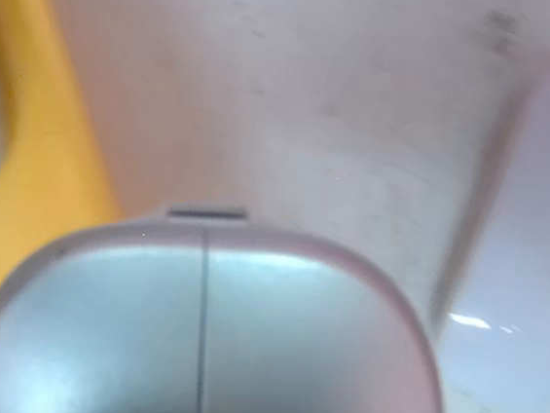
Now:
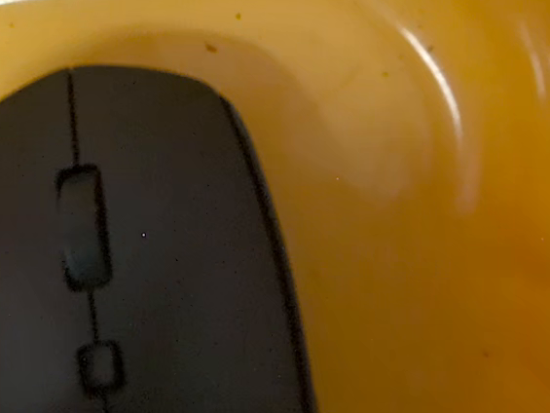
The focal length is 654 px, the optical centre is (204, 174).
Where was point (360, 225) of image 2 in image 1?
out of view
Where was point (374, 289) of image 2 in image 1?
[4, 48]
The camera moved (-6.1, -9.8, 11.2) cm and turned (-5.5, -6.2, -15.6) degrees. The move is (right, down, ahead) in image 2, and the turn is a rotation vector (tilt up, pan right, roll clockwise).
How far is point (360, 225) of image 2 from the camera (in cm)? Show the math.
Match in image 1: out of view, so can't triangulate
Estimated depth ≈ 12.0 cm
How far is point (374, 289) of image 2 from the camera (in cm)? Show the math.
Match in image 1: (4, 48)
Lens distortion: small, but non-square pixels can throw off triangulation
Estimated depth ≈ 12.0 cm
